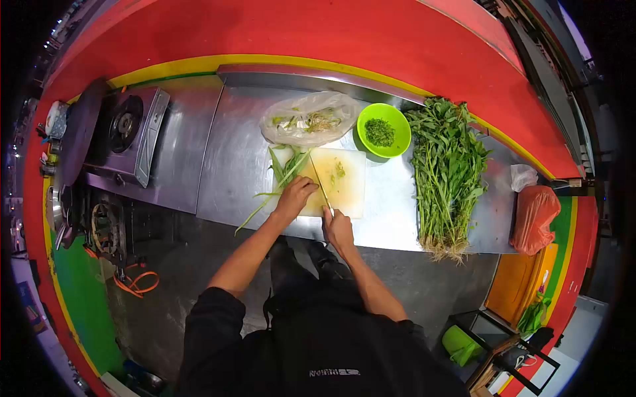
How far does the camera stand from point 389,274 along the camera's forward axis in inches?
59.58

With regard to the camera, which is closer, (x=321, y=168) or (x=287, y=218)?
(x=287, y=218)

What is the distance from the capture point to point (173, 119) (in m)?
0.588

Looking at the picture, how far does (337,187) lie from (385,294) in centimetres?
33.1

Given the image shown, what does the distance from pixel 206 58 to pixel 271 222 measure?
0.584 metres

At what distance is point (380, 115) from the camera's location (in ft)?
1.968

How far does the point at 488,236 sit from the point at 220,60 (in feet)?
4.081

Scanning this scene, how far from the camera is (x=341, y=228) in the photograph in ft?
1.688

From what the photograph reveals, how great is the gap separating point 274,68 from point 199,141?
13.56 inches

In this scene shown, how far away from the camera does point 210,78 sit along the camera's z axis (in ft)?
1.913

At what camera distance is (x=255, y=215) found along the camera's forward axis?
58.2 centimetres

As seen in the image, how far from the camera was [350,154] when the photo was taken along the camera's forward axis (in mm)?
604

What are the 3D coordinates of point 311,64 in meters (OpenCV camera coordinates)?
(-0.014, -0.405, 0.510)

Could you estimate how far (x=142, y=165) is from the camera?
496 millimetres

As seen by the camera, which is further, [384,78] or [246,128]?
[246,128]

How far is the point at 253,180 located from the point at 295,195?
6.60 inches

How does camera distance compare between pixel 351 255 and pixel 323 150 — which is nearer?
pixel 351 255

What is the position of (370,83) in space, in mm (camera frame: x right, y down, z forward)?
(168, -358, 538)

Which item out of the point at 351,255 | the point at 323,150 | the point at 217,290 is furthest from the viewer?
the point at 323,150

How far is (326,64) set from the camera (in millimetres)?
504

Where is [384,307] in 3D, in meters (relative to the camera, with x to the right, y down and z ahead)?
(0.154, 0.241, 0.388)

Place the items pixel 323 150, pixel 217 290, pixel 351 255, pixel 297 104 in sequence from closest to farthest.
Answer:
pixel 217 290
pixel 351 255
pixel 297 104
pixel 323 150

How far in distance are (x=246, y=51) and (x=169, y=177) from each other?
1.654 feet
